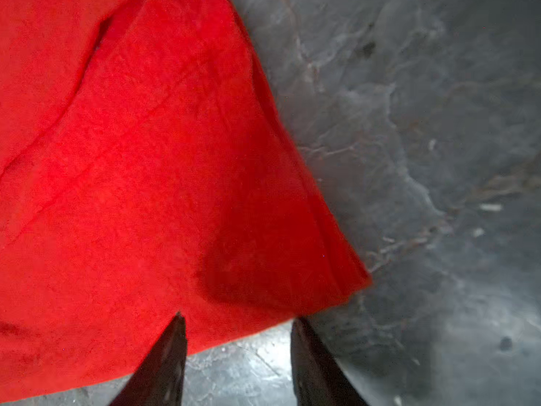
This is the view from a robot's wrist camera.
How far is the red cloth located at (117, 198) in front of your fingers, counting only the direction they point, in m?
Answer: approximately 0.047 m
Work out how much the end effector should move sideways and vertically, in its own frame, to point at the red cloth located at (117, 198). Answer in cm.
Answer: 6.0 cm to the left; 2.7 cm up
